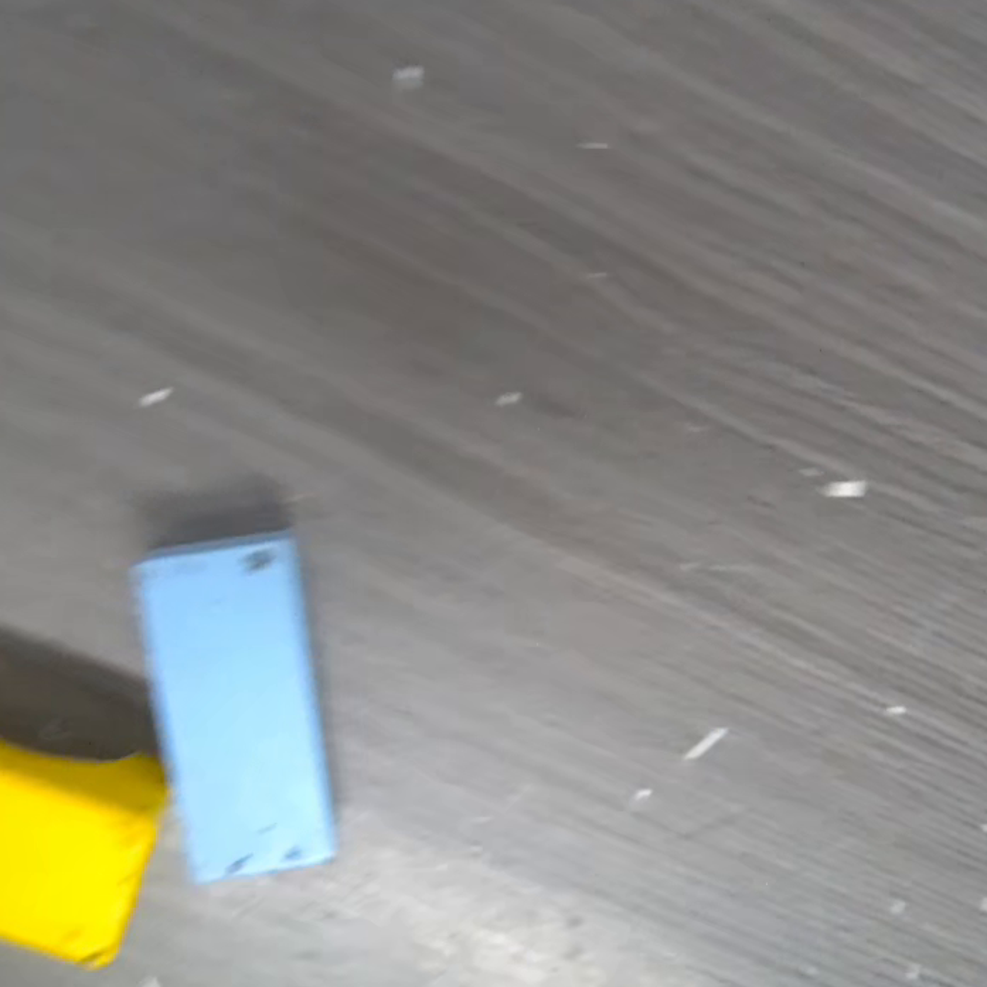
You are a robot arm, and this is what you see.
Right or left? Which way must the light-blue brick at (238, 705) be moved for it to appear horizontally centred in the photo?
right
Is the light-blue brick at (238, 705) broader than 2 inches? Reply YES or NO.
NO
